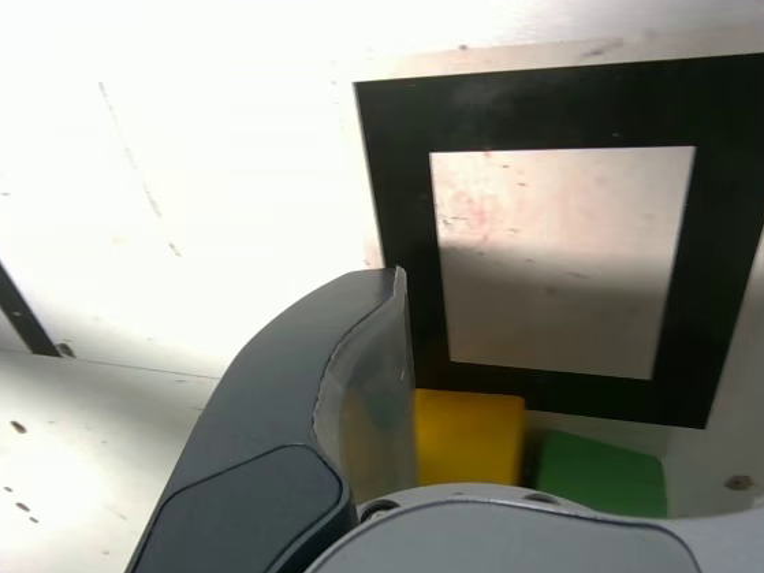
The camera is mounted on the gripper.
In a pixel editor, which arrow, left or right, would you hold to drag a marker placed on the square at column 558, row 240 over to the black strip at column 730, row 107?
right
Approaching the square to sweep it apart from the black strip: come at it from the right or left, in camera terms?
right
